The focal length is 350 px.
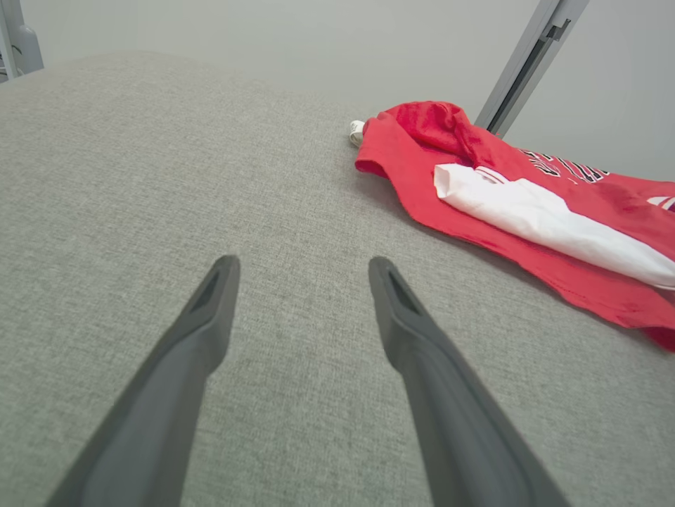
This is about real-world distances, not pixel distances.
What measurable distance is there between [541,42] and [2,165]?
0.786m

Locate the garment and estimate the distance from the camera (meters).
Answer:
(534, 205), 0.251 meters

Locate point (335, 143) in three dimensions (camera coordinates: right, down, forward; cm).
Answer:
(-0.2, -9.5, 29.6)

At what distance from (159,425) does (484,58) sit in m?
0.751

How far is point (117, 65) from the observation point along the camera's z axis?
33.2cm

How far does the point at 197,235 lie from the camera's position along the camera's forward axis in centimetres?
18.2

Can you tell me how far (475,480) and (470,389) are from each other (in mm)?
16

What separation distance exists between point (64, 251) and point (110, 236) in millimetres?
21

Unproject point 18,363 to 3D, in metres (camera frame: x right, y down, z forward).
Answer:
(-0.122, 0.043, 0.122)

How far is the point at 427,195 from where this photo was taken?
25.2 centimetres

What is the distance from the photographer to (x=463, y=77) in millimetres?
654

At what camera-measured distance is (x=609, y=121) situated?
0.674 m

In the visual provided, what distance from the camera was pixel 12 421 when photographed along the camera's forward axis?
0.363 feet

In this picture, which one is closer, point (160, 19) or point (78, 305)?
point (78, 305)

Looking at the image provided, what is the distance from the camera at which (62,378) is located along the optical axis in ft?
0.403

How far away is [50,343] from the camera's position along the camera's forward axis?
0.423 feet

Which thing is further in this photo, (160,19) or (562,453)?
(160,19)

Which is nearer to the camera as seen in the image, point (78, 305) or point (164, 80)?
point (78, 305)
